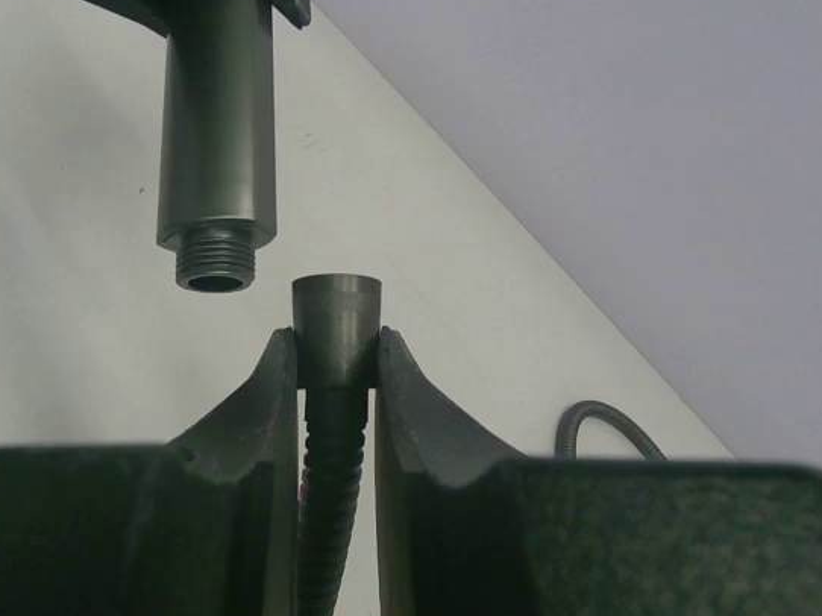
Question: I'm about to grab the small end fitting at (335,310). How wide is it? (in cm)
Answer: It's about 1.9 centimetres across.

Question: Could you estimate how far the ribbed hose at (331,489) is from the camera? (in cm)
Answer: 13.0 centimetres, roughly.

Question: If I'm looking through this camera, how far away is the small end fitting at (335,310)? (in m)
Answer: Maybe 0.135 metres.

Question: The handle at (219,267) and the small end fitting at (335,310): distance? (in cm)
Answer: Around 3.3 centimetres, point to point.

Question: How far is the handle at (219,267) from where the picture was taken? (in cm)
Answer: 14.6 centimetres.

